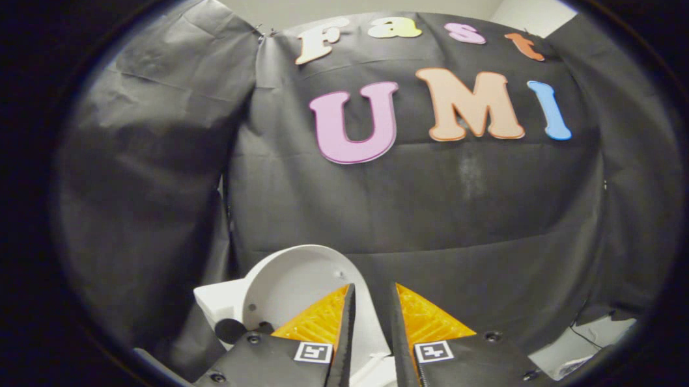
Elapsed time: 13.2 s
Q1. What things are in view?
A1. Colourful letters, a black cloth backdrop, a rounded white object and a two-fingered gripper with square markers.

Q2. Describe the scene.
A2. A wide-angle view shows a black cloth backdrop with colourful letters spelling "Fast UMI". Below it is a rounded white object, partly behind a gripper with orange and black fingers. Small black-and-white markers are attached to the gripper.

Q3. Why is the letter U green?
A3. The letter U is actually purple, not green.

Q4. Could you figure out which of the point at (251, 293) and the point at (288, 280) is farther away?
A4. The point at (288, 280)

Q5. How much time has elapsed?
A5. The elapsed time is 13.2 s.

